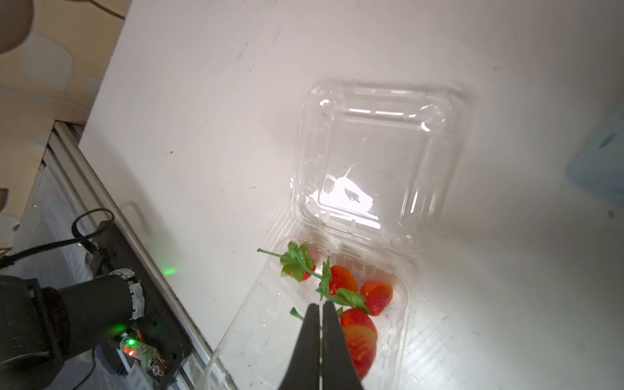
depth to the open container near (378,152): 0.162 m
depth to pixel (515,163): 0.132 m
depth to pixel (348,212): 0.168 m
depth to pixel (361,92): 0.168 m
